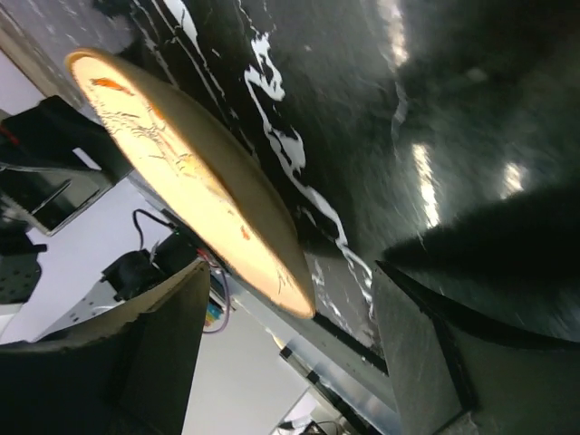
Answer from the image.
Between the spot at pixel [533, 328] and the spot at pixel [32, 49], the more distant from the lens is the spot at pixel [32, 49].
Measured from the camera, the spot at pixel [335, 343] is 0.364 m away.
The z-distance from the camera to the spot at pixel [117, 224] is 0.848 m.
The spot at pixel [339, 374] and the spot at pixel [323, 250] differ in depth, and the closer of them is the spot at pixel [323, 250].
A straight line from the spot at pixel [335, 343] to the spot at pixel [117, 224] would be 0.683 m long.
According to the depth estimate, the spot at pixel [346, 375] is 0.475 m from the camera.
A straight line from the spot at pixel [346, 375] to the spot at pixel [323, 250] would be 0.346 m long.
